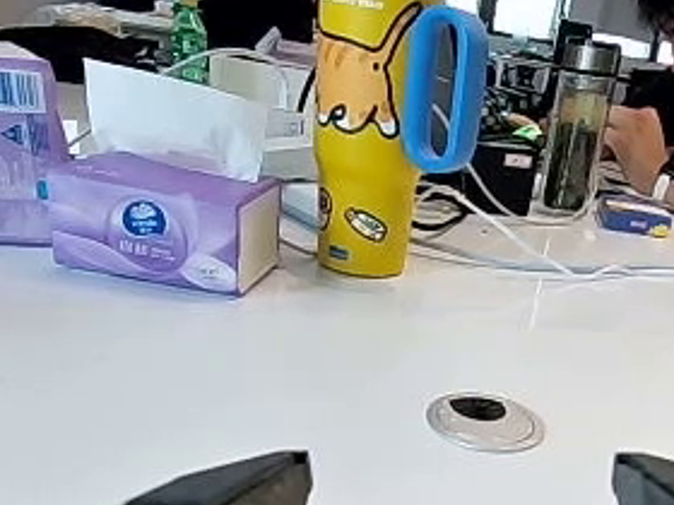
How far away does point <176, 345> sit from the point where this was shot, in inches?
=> 16.2 in.
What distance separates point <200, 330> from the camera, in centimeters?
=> 43.3 cm.
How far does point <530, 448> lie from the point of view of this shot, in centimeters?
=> 32.3 cm.
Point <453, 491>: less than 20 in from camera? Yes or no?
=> Yes.
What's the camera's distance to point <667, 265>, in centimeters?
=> 67.8 cm.
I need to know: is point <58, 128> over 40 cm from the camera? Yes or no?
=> Yes.
